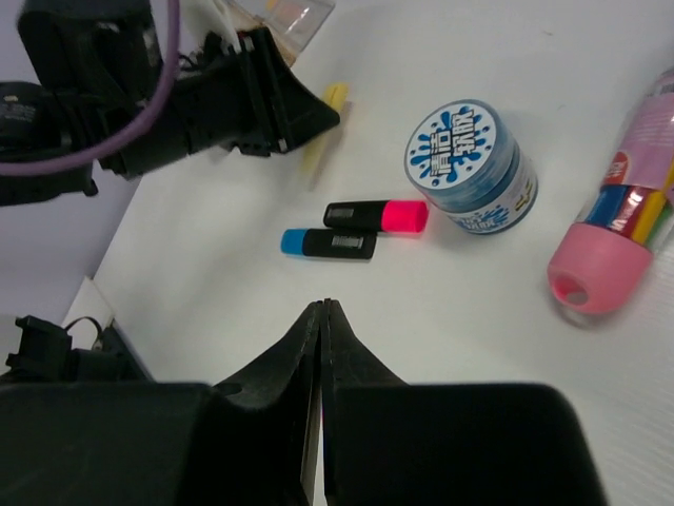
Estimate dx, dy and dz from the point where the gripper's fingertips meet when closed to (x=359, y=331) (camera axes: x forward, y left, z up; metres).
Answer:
(0.186, -0.022, -0.041)

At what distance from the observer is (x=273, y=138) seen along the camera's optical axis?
337mm

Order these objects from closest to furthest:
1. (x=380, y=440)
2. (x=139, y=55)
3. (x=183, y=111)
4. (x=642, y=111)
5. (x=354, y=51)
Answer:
(x=380, y=440) < (x=642, y=111) < (x=139, y=55) < (x=183, y=111) < (x=354, y=51)

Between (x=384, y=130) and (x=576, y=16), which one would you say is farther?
(x=384, y=130)

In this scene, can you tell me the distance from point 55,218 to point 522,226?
75.2cm

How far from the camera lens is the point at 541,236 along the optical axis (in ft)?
0.873

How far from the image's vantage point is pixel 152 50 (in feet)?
0.797

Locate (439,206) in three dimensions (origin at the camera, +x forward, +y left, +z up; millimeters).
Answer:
(264, -64, 32)

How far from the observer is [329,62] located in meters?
0.487

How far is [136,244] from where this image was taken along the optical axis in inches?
26.72

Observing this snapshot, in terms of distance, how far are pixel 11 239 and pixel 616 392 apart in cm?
83.6

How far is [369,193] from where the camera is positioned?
0.377 metres

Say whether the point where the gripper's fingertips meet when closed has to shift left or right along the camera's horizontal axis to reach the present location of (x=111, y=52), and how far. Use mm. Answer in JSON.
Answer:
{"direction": "left", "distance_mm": 124}

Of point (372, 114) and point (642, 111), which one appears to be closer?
point (642, 111)

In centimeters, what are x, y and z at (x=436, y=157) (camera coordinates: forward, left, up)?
(25.2, -5.9, 6.0)

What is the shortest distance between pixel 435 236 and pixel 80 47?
255 mm

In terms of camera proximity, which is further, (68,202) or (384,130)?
(68,202)

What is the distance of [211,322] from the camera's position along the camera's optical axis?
47.1 centimetres

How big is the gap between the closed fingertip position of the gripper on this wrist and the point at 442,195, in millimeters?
131

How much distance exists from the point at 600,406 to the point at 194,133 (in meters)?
0.308

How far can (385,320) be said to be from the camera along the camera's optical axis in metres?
0.322

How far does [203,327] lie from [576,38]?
0.441 metres

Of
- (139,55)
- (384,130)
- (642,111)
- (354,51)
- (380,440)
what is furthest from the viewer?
(354,51)

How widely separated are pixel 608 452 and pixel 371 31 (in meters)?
0.436

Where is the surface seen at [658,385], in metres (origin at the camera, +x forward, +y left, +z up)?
(0.206, -0.160, -0.065)

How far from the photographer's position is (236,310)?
0.447 metres

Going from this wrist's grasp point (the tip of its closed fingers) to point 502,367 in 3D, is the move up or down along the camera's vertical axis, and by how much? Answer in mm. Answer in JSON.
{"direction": "down", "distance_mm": 49}
